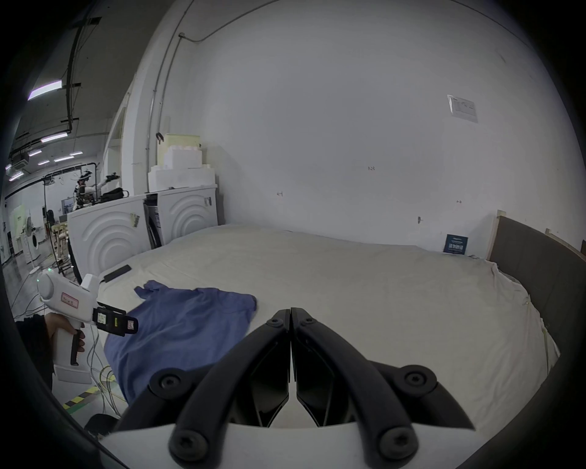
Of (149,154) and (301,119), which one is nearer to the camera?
(301,119)

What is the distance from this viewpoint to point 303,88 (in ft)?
3.13

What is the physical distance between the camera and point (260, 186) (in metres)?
1.33

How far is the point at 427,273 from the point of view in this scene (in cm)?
60.2

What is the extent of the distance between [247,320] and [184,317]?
0.617 ft

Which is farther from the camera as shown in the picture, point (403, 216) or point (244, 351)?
point (403, 216)

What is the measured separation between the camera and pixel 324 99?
3.053 ft

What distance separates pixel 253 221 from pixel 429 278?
1302 millimetres

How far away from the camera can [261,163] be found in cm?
127.6

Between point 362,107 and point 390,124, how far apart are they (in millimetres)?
209

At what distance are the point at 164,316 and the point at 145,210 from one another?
2.884 feet

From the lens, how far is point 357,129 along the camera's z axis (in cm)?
91.0

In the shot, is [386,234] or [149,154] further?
[149,154]

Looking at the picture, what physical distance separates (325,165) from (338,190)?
185 millimetres

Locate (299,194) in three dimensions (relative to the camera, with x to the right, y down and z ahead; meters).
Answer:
(0.042, -0.286, 1.207)

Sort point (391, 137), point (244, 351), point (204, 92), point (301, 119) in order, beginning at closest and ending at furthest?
1. point (244, 351)
2. point (391, 137)
3. point (301, 119)
4. point (204, 92)

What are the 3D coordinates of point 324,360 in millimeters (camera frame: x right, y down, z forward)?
(14, 54, 62)

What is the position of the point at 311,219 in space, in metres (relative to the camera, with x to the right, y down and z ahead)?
(0.128, -0.108, 1.216)

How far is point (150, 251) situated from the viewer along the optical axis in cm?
80.7

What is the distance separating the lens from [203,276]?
0.60 metres

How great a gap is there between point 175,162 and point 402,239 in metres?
1.68

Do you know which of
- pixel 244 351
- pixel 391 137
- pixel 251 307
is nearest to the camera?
pixel 244 351

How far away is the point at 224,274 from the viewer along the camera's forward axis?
2.076 ft
